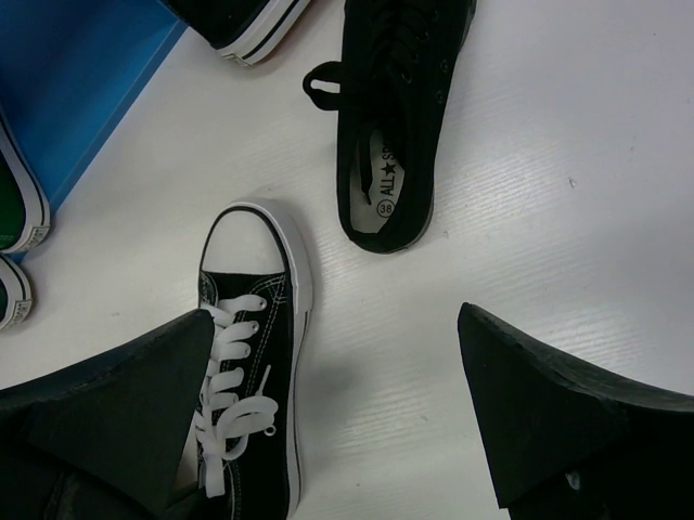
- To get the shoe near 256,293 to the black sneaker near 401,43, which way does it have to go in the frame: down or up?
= up
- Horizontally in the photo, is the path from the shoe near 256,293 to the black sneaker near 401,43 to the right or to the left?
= right
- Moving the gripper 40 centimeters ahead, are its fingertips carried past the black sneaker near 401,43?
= yes
